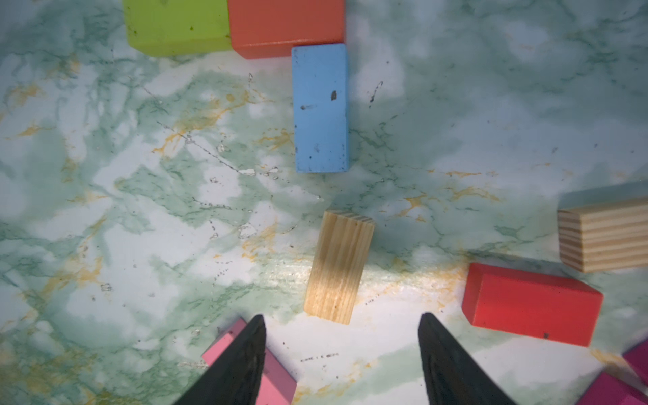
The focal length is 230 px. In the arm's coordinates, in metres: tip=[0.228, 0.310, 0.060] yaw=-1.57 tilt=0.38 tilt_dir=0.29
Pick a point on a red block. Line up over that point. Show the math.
Red block: pixel (531, 302)
Where the gripper would land: (344, 284)
Offset right in the picture ≈ 0.100 m
Offset up in the picture ≈ -0.005 m
Picture right, in the arm's axes = (cos(yaw), sin(yaw)) = (cos(-1.57), sin(-1.57)) = (0.001, -1.000)
Picture up, in the arm's axes = (-sin(yaw), cos(yaw)) = (1.000, 0.001)
Move = offset right × picture right + offset up × picture up = 0.100 × (0.001, -1.000) + (-0.005) × (1.000, 0.001) = (-0.005, -0.100) m
New position = tip + move = (0.228, 0.310) + (-0.005, -0.100) = (0.223, 0.210) m
Length of the move = √((-0.005)² + (-0.100)²) = 0.100 m
Lined up to begin with (within 0.02 m)? 0.100 ≥ 0.02, so no
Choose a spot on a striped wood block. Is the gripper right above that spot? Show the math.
Striped wood block: pixel (603, 239)
Where the gripper would land: (344, 284)
Offset right in the picture ≈ 0.131 m
Offset up in the picture ≈ 0.029 m
Picture right, in the arm's axes = (cos(yaw), sin(yaw)) = (cos(-1.57), sin(-1.57)) = (0.001, -1.000)
Picture up, in the arm's axes = (-sin(yaw), cos(yaw)) = (1.000, 0.001)
Move = offset right × picture right + offset up × picture up = 0.131 × (0.001, -1.000) + 0.029 × (1.000, 0.001) = (0.029, -0.131) m
New position = tip + move = (0.228, 0.310) + (0.029, -0.131) = (0.257, 0.179) m
Length of the move = √(0.029² + (-0.131)²) = 0.134 m
Lined up (within 0.02 m)? 0.134 ≥ 0.02, so no
